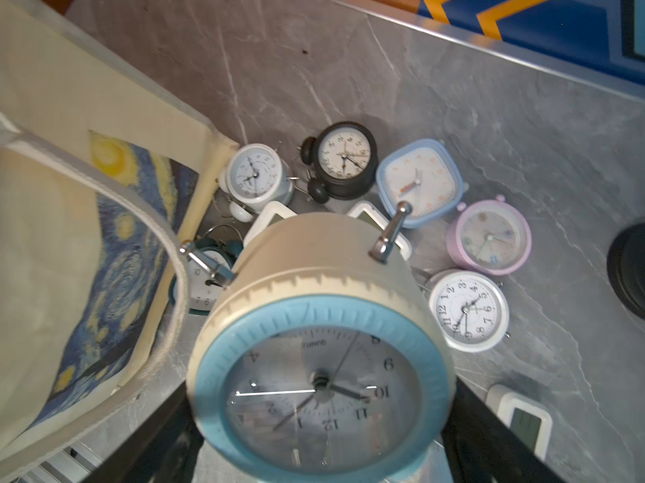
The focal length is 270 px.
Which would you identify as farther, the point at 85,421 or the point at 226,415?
the point at 85,421

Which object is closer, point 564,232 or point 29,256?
point 29,256

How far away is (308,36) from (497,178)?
1.151 feet

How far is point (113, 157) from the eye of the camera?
0.679 feet

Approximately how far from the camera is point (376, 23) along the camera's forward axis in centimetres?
42.1

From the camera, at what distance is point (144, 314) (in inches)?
11.81

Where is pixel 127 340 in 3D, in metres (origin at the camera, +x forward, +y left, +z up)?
(0.284, 0.202, -0.096)

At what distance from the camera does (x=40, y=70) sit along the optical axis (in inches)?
6.18

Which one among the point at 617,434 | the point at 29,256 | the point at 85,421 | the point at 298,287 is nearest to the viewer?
the point at 298,287

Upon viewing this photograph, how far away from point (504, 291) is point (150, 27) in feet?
2.227

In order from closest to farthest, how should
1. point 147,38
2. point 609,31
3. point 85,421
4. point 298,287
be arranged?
point 298,287, point 85,421, point 609,31, point 147,38

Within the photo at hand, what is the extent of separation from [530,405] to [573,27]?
0.455m

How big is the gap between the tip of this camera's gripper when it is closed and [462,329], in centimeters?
26.0

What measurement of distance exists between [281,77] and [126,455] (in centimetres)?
46.1

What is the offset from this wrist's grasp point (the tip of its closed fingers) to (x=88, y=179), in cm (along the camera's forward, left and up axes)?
(6.7, 14.2, 8.4)

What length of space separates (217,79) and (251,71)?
58mm

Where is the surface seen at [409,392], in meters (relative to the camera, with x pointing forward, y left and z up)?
(0.079, -0.025, -0.041)

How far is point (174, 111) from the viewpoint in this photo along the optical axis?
27.2cm

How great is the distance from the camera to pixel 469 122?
14.87 inches

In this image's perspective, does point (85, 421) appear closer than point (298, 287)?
No

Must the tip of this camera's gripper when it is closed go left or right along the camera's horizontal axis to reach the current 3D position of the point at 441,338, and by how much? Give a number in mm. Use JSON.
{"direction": "right", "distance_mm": 32}

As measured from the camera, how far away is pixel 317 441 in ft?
0.283

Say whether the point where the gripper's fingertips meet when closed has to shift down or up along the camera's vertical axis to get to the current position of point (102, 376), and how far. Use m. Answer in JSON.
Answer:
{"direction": "down", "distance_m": 0.071}

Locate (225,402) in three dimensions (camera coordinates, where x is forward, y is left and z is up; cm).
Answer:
(8.1, 2.8, -4.4)

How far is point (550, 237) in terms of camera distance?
34.1 centimetres

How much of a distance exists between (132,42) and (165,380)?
521 millimetres

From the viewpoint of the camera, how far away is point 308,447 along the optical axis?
86mm
